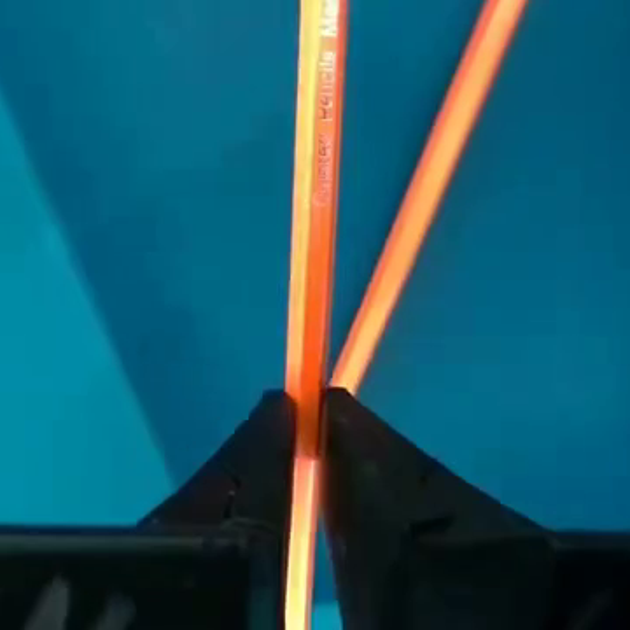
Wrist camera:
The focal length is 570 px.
> Figure out the distance from the fingertips to the orange-red pencil at (314,193). [cm]
My estimate: 4 cm.
